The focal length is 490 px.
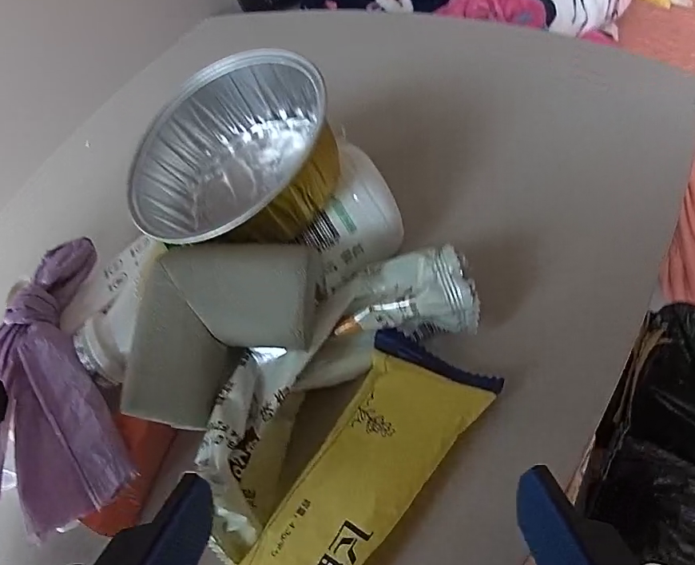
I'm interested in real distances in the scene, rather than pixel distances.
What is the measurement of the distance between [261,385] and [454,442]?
68 mm

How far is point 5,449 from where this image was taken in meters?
0.166

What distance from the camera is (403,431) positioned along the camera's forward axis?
0.469ft

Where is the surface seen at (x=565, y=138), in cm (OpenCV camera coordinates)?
(10.9, -7.6, 22.7)

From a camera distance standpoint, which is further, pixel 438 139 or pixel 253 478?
pixel 438 139

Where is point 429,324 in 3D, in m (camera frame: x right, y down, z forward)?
(0.030, 0.015, 0.179)

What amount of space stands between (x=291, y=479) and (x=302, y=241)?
0.086 meters

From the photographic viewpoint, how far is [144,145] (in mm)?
182

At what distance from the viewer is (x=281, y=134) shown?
7.50 inches

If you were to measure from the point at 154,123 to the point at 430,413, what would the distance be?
153mm

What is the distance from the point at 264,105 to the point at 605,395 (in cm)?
16.9

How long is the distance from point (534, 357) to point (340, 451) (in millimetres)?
78

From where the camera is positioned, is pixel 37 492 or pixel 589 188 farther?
pixel 589 188

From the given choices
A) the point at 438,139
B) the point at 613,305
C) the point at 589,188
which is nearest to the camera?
the point at 613,305

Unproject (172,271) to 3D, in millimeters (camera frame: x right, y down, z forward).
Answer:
(-57, -5, 154)

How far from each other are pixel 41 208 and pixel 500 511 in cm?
39.8

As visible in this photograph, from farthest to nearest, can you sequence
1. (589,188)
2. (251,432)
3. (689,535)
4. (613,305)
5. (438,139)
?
(689,535), (438,139), (589,188), (613,305), (251,432)

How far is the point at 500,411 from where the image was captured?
159mm

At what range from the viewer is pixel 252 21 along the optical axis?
436 millimetres

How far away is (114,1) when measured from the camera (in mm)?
400

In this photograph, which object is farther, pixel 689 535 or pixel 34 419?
pixel 689 535

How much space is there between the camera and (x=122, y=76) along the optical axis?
1.462ft

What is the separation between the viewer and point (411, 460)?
0.139m
